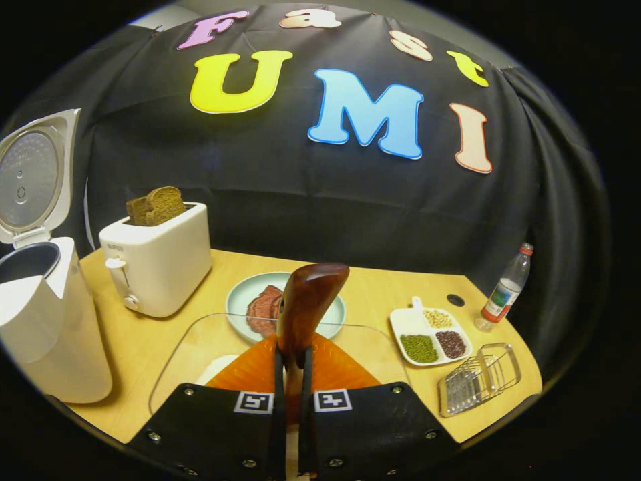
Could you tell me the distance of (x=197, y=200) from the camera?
0.615m

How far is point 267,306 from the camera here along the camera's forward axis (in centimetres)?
35.3

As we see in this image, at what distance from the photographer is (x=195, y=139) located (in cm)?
53.7

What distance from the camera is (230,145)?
0.566 meters

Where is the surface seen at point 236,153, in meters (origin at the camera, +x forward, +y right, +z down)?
(0.579, -0.251, -0.312)

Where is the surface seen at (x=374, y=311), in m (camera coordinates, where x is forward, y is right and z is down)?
(0.405, 0.115, 0.162)

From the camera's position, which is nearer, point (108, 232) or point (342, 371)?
point (342, 371)

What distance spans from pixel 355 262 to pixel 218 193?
53.2 cm

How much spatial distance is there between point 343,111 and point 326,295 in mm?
680

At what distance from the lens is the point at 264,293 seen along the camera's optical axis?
39.0 centimetres

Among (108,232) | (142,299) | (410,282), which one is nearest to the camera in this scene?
(108,232)

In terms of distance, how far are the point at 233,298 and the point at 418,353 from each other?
35.1 cm

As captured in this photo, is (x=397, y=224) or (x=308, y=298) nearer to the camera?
(x=308, y=298)

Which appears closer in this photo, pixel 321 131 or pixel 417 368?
pixel 417 368

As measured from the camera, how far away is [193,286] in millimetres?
358

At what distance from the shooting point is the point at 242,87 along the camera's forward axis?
492 millimetres

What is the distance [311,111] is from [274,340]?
2.242 ft

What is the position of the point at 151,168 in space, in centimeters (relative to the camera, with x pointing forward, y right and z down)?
(54.0, -58.6, -30.3)

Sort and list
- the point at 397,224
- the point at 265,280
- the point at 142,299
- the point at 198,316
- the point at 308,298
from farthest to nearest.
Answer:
1. the point at 397,224
2. the point at 265,280
3. the point at 198,316
4. the point at 142,299
5. the point at 308,298

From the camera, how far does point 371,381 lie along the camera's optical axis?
7.9 centimetres

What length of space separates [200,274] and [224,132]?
19.66 inches

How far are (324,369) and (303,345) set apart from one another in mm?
19

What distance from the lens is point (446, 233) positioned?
69.6 cm
